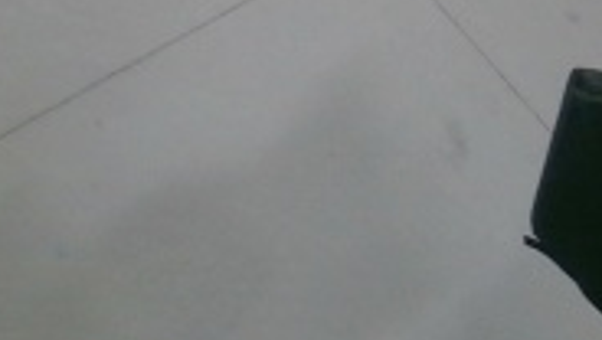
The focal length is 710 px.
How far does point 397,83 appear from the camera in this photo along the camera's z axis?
5.96 inches

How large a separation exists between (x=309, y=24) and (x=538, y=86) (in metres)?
0.050

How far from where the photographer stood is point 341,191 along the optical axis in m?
0.139

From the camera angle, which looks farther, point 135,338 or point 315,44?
point 315,44

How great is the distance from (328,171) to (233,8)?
1.55 inches

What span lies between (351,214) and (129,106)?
4.6 centimetres

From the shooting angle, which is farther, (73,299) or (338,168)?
(338,168)

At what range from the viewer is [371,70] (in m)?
0.151

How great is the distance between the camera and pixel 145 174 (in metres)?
0.128

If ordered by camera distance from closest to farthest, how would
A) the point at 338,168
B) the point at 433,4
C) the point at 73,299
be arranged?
the point at 73,299, the point at 338,168, the point at 433,4

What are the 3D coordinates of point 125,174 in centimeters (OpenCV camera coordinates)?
(-3.2, 0.1, 12.7)

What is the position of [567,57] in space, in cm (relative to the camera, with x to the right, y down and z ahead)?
(5.5, -2.4, 16.6)

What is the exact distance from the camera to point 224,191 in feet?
0.431

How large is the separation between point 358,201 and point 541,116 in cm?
4.6

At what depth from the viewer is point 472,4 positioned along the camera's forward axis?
164 millimetres

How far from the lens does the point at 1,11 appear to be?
130mm

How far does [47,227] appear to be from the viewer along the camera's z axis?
0.390 ft

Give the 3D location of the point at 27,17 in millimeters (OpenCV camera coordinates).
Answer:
(-53, -30, 132)

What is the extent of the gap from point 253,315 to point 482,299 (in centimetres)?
4.3

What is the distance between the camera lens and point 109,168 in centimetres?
12.6

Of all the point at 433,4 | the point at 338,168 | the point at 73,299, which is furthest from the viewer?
the point at 433,4

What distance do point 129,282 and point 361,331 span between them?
0.042 m

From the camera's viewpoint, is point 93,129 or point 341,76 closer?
point 93,129
